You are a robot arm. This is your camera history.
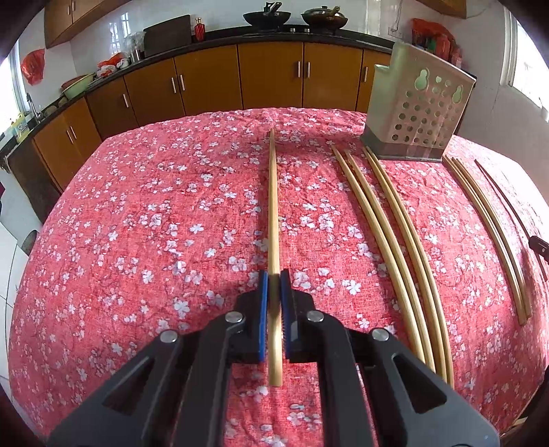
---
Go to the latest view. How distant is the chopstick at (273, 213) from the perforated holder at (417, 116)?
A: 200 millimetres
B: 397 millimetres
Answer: A
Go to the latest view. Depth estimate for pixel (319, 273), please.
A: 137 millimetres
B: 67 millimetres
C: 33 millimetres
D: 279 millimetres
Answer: A
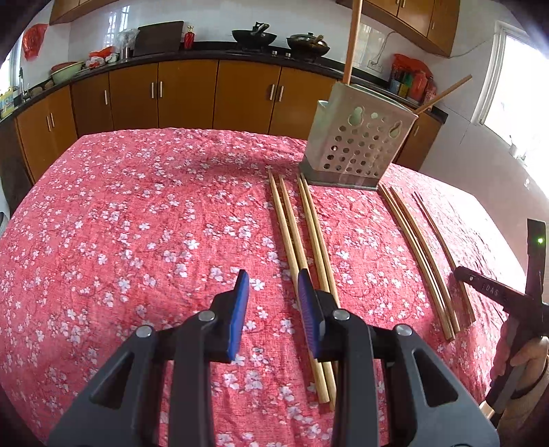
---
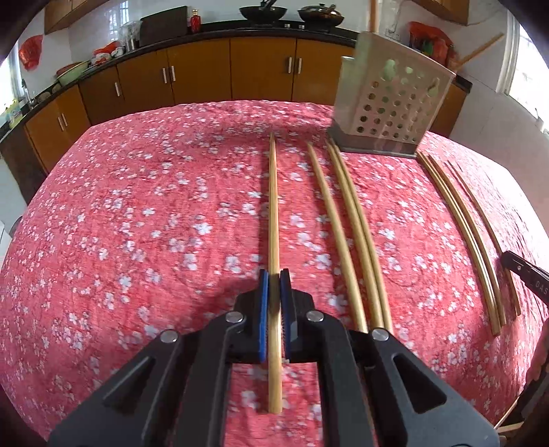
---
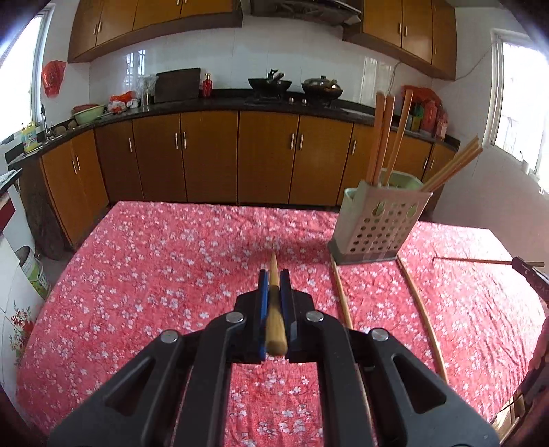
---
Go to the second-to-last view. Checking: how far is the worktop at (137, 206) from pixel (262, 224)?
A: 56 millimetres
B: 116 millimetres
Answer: B
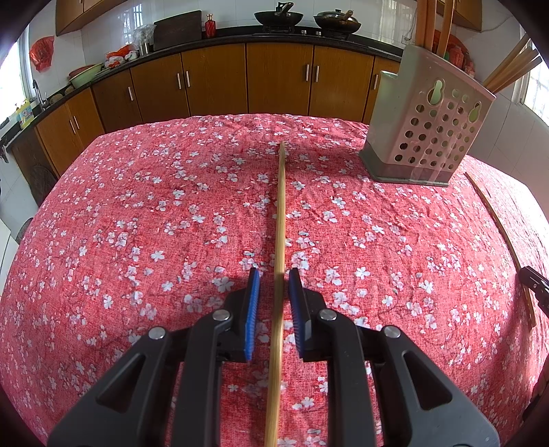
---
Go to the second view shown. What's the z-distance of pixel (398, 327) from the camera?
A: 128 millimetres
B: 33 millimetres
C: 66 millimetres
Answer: C
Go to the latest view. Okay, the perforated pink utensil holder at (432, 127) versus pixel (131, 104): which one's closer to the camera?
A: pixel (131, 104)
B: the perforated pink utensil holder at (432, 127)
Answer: B
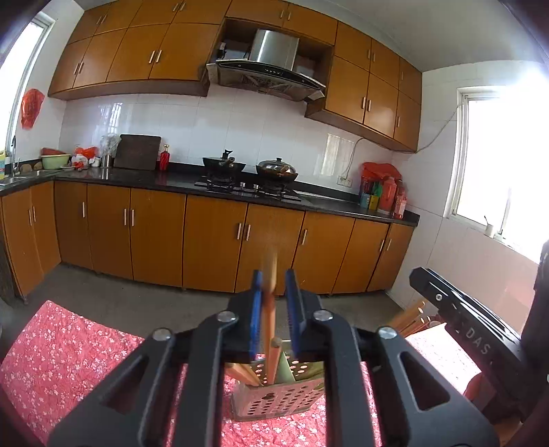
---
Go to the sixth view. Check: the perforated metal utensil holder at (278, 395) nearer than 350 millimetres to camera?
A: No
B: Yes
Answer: B
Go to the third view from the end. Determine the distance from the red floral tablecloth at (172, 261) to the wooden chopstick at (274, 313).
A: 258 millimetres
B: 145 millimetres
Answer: A
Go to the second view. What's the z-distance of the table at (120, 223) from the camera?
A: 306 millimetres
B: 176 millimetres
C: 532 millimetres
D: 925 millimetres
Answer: B
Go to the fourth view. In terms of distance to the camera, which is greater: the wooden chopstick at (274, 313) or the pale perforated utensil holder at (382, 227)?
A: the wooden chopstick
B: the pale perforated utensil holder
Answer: B
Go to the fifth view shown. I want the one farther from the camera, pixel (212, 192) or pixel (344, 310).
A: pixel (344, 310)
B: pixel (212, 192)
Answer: B
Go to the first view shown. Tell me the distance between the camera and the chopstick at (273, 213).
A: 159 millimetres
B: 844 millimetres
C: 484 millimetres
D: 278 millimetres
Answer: A
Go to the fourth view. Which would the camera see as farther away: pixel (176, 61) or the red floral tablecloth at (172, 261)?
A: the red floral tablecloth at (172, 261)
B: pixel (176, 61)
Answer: B
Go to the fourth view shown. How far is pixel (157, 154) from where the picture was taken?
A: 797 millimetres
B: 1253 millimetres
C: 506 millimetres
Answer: B
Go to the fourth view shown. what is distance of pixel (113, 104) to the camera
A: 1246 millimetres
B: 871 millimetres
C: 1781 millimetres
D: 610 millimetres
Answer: A
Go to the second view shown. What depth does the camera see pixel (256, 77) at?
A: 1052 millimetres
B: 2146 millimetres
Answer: A
